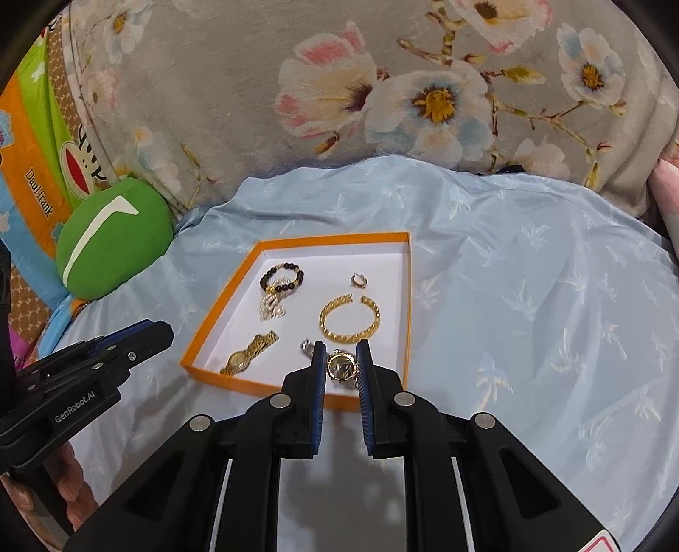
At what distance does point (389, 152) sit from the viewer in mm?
406

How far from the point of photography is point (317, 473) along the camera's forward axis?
15.1 cm

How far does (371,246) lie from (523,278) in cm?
18.9

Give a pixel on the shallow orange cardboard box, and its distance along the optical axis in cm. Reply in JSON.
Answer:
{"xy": [238, 312], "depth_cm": 29.6}

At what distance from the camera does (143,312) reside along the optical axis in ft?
1.092

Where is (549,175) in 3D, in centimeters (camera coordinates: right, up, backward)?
(38.9, 20.6, -34.3)

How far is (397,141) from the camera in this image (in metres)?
0.386

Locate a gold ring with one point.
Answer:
(340, 366)

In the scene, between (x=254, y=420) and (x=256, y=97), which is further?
(x=256, y=97)

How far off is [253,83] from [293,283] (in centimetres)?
33.8

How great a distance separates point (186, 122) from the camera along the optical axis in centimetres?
37.1

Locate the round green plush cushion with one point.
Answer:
[113,242]

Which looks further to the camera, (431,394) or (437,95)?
(437,95)

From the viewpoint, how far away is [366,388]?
0.087 metres

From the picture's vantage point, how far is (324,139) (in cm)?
40.2

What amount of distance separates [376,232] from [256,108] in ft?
1.009

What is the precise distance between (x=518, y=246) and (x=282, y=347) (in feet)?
0.973

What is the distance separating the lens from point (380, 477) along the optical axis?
14.4 centimetres

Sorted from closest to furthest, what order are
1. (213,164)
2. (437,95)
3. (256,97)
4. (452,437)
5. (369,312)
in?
(452,437), (369,312), (437,95), (256,97), (213,164)

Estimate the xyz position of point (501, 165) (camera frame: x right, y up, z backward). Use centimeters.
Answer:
(29.3, 21.9, -37.9)

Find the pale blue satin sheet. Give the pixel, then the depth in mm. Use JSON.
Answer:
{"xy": [531, 323], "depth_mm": 204}
